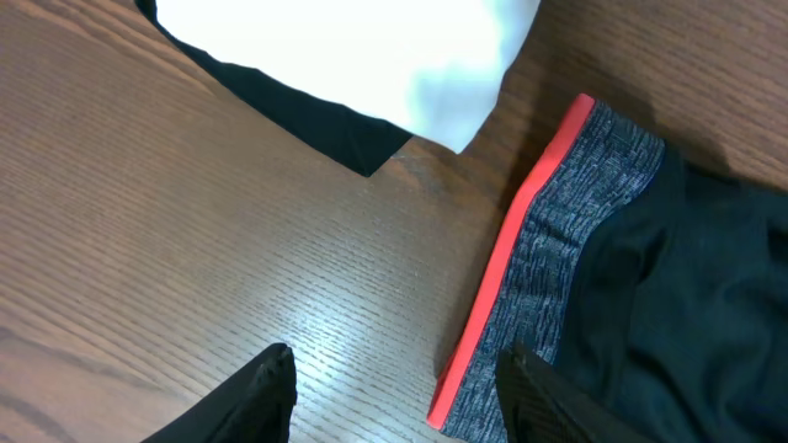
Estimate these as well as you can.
how far r the fingers from the black fabric at (x=353, y=137)
Measure in mm.

Approximately 158 mm.

Where does the red strip lie vertically with respect to the gripper's line of approach, according to the wrist camera, in mm?

26 mm up.

What distance along the pointing axis separates the jaws from the red strip, in mm?

Approximately 134 mm.

What lateral offset do the fingertips have to make up to be aligned with the red strip, in mm?

89 mm to the right.

